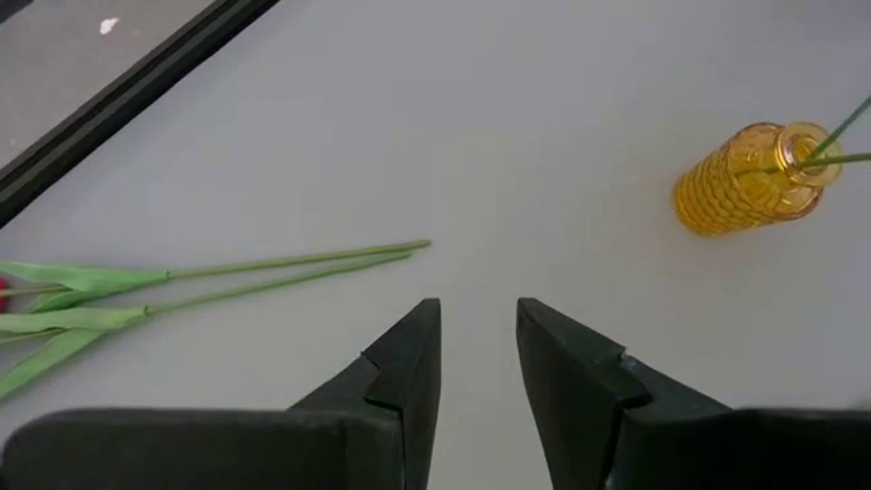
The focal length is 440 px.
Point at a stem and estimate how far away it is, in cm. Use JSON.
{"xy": [388, 257], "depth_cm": 33.2}
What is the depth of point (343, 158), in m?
0.347
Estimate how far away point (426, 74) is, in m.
0.373
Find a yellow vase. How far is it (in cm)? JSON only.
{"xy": [749, 188], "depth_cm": 29.9}
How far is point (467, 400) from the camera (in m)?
0.315
